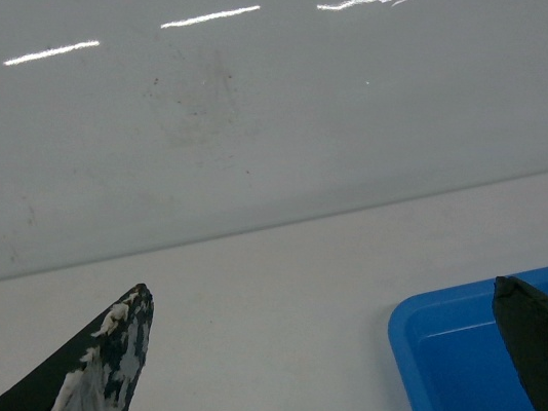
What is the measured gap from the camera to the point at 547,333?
0.081m

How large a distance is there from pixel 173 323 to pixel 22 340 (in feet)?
0.542

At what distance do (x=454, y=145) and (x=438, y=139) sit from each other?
0.021m

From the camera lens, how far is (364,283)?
1.315ft

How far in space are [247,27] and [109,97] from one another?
0.541 feet

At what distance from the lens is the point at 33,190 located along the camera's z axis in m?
0.489

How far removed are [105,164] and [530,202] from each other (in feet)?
1.549

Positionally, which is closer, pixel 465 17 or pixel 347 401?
pixel 347 401

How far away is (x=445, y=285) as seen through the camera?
14.90 inches

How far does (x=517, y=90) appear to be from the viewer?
0.449 meters

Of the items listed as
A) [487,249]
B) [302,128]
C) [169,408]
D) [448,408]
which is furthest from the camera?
[302,128]

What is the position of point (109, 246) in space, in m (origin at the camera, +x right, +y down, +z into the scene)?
(-0.204, 0.051, 0.522)

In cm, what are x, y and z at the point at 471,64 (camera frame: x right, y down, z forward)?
(21.3, -15.3, 43.7)

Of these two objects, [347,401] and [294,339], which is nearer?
[347,401]

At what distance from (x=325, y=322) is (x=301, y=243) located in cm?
10.7

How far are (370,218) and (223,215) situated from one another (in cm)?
17.6

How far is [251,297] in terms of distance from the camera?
41.7 centimetres

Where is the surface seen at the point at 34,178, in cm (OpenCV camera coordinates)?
(-27.4, -3.1, 48.3)

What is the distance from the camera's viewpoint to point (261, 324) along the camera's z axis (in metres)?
0.391

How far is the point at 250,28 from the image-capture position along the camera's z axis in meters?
0.419

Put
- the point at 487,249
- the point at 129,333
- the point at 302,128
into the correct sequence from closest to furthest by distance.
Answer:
the point at 129,333
the point at 487,249
the point at 302,128

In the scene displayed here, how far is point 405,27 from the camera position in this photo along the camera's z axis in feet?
1.381
